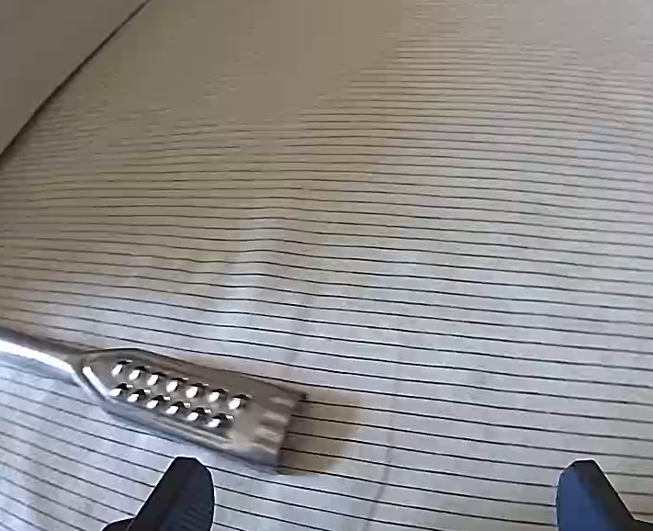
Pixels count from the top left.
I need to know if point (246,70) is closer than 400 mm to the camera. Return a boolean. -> true
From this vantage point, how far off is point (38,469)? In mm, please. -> around 140 mm
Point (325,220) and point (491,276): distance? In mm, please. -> around 53 mm
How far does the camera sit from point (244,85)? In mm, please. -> around 230 mm
